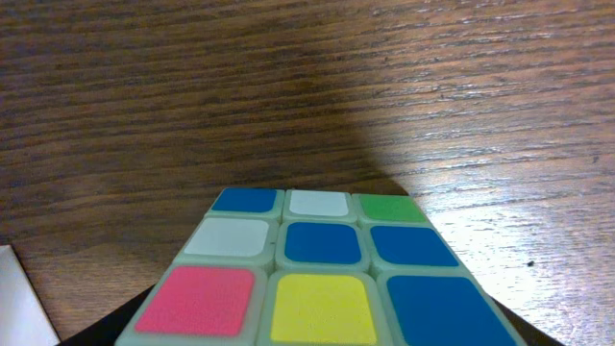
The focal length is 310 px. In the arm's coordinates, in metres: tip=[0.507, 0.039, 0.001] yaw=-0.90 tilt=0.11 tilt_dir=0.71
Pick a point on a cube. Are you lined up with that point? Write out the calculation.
Cube: at (321, 307)
Going straight down, the gripper lands at: (304, 270)
Offset right in the picture ≈ 0.003 m
Offset up in the picture ≈ 0.027 m (measured in the arm's xy plane; from this camera angle, the point appears below the landing spot)
Picture right, in the arm's axes = (cos(yaw), sin(yaw)) = (cos(-0.90), sin(-0.90)) = (0.622, -0.783)
Picture up, in the arm's axes = (-sin(yaw), cos(yaw)) = (0.783, 0.622)
Move = offset right * picture right + offset up * picture up = 0.003 * (0.622, -0.783) + 0.027 * (0.783, 0.622) = (0.023, 0.014) m
New position = tip + move = (0.507, 0.039) + (0.023, 0.014) = (0.530, 0.053) m
Length of the move = sqrt(0.023^2 + 0.014^2) = 0.027 m
Lined up (within 0.02 m)? 0.027 >= 0.02, so no
